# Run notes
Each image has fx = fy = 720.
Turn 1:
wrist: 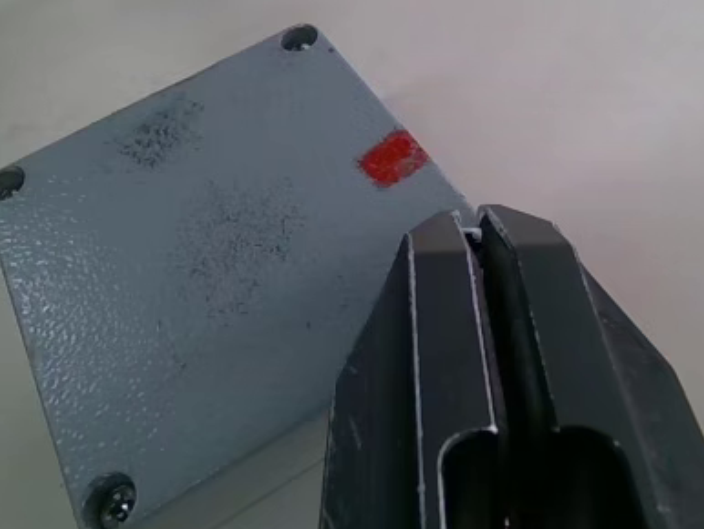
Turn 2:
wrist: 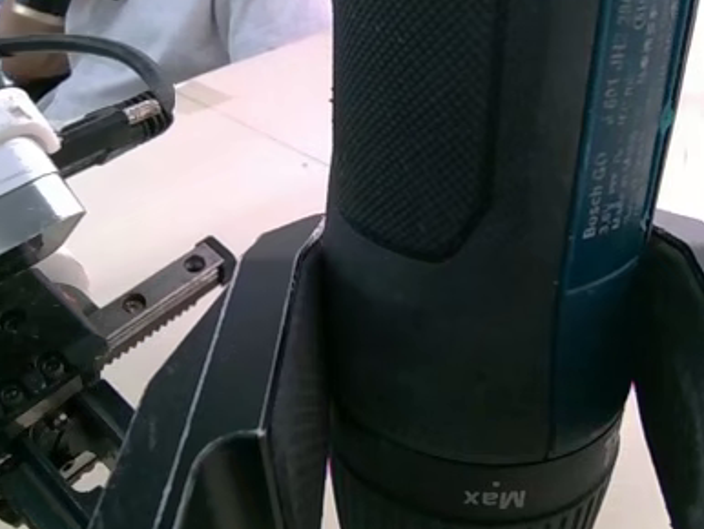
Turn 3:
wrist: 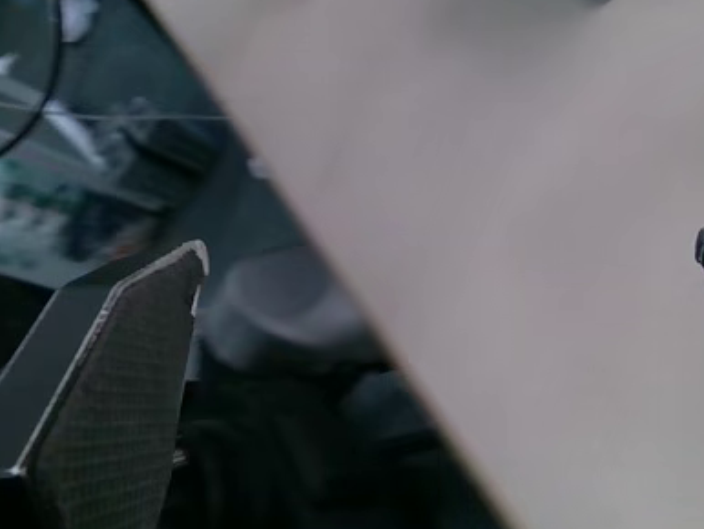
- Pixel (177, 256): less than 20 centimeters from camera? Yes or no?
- yes
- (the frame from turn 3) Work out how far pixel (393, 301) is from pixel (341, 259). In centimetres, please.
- About 3.5 centimeters.
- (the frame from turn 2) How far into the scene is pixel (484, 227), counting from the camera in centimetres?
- Depth: 6.8 centimeters.
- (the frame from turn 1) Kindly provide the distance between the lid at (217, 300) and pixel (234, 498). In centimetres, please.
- About 2.7 centimeters.
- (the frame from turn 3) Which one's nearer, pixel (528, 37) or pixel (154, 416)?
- Pixel (154, 416) sits closer.
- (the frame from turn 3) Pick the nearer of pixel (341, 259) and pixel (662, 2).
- I'd say pixel (662, 2).
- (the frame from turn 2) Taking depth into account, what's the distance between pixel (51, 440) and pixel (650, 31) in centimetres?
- About 15.4 centimeters, straight-line.
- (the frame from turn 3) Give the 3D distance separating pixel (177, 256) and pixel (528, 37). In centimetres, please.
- That's roughly 19.8 centimeters.
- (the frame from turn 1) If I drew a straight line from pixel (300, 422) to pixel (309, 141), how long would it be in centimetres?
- Roughly 4.9 centimeters.
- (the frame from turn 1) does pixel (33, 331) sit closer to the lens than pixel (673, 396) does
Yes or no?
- no
